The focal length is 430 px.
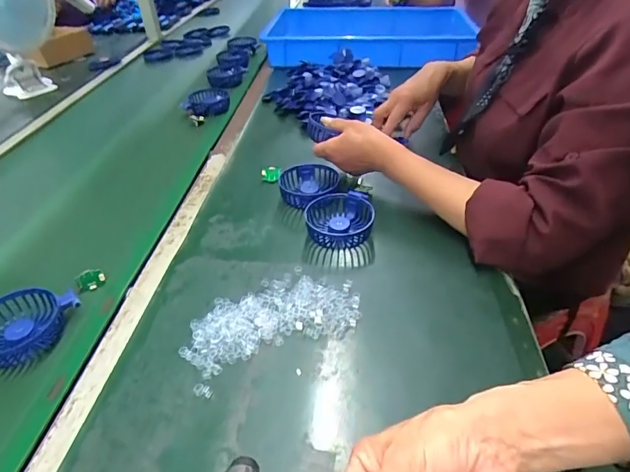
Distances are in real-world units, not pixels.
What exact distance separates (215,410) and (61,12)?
1647 mm

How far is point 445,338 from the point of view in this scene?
0.436 m

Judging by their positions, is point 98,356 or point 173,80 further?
point 173,80

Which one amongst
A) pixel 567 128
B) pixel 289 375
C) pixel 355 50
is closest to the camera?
pixel 289 375

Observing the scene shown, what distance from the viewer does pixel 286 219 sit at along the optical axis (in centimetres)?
59.9

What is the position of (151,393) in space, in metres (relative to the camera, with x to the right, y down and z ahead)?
(-0.148, 0.142, 0.387)

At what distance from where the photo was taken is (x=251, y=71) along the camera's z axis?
1082 mm

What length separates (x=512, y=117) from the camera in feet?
1.835

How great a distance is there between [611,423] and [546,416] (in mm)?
44

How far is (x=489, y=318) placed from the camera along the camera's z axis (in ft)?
1.470

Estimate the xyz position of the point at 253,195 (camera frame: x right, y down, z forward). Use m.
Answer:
(-0.094, -0.063, 0.662)

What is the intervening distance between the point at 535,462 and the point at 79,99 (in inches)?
47.35

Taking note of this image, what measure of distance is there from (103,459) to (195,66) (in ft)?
3.570

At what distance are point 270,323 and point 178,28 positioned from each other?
4.859 feet

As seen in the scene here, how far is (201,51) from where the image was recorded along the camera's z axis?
127.5cm

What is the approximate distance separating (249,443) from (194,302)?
176mm

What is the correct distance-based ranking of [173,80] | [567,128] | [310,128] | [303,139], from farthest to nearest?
[173,80] → [303,139] → [310,128] → [567,128]

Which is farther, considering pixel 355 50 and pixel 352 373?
pixel 355 50

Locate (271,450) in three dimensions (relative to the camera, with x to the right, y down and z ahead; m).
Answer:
(-0.035, 0.174, 0.348)

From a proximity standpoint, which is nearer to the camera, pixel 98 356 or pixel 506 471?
pixel 506 471

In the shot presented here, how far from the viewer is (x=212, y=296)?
0.484m

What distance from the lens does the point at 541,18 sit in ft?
1.771

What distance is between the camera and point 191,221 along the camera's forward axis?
2.024 ft
